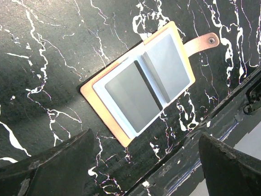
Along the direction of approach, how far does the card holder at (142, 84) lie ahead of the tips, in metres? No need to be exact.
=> Around 0.11 metres.
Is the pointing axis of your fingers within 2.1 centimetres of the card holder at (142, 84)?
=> No.
